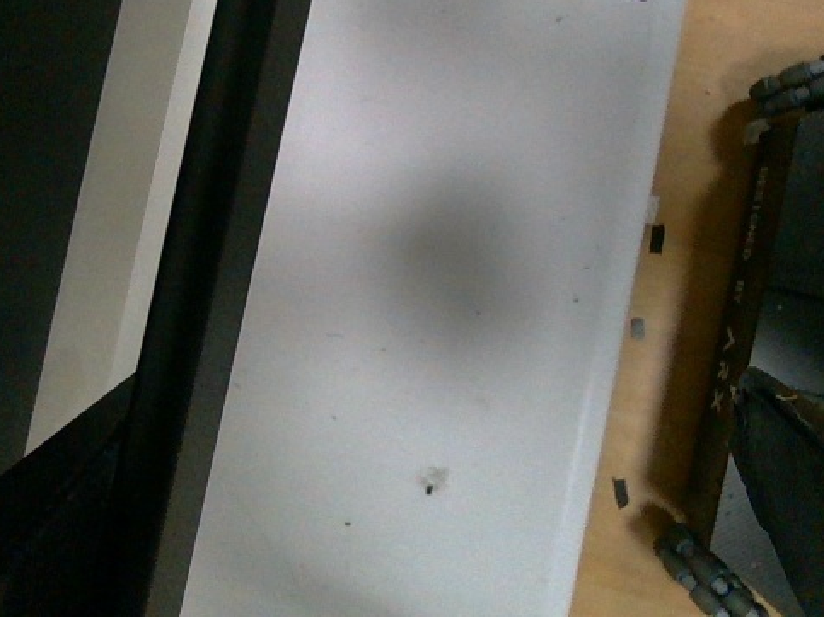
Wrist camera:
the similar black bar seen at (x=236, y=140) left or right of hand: left
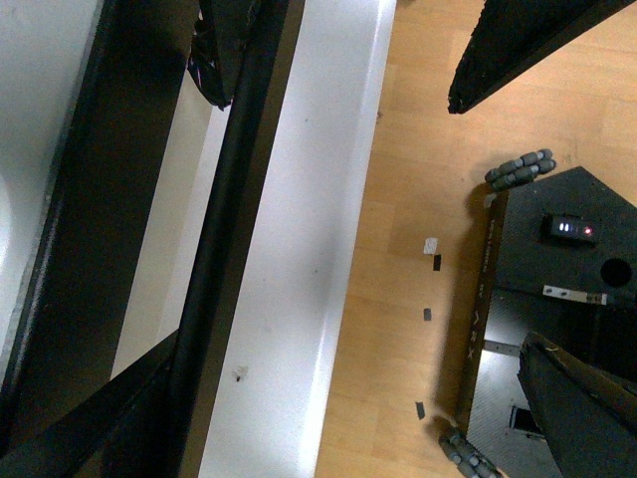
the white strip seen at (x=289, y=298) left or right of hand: left
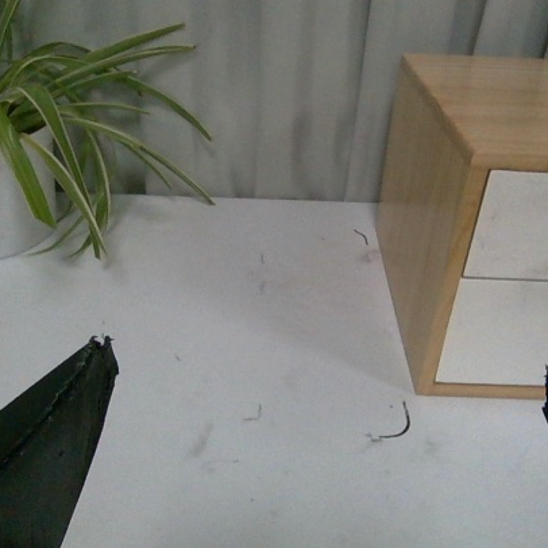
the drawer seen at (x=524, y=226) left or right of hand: right
